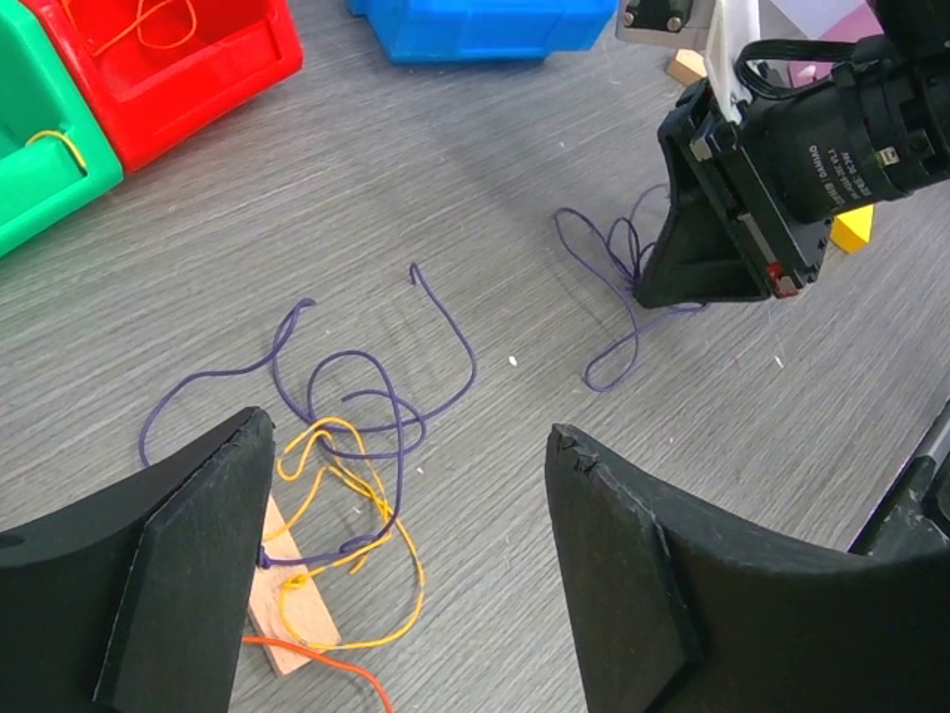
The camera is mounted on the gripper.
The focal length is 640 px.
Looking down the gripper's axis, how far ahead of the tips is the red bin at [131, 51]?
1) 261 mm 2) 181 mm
1
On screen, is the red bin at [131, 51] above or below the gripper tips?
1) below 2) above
2
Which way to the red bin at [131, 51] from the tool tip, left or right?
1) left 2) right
1
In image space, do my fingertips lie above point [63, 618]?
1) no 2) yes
2
